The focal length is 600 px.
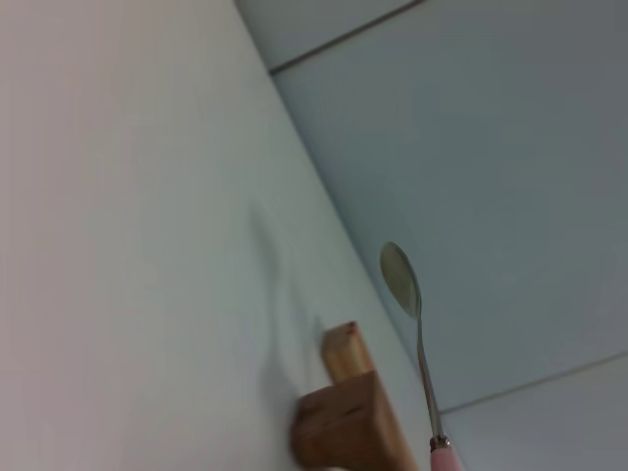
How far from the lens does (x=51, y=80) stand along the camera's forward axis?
134mm

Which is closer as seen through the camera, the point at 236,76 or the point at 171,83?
the point at 171,83

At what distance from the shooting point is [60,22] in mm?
148

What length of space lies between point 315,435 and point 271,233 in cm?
10.3

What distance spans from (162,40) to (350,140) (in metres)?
0.254

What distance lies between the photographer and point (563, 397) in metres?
0.612

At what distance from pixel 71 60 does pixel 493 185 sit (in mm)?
392

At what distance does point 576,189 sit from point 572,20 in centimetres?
13.5

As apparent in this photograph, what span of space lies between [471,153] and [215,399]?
14.38 inches

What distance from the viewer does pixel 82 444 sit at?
3.92 inches

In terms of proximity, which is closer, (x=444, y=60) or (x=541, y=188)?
(x=444, y=60)

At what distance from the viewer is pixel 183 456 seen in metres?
0.125

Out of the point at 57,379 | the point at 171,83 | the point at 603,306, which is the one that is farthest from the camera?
the point at 603,306

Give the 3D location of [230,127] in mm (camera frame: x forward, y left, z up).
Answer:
(264, 34, 49)

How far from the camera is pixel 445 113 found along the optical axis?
1.467ft

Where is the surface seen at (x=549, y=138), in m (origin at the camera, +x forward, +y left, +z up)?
(0.459, -0.184, 0.076)

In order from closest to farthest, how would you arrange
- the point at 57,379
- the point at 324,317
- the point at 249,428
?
the point at 57,379 < the point at 249,428 < the point at 324,317

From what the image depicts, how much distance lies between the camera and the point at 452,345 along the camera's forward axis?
1.875 ft

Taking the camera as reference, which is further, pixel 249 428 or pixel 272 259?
pixel 272 259

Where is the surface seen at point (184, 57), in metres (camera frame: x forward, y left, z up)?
(0.240, 0.049, 0.072)

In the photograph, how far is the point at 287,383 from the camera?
0.664 ft

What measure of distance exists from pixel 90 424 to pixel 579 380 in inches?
23.29

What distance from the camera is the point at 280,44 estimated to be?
421mm
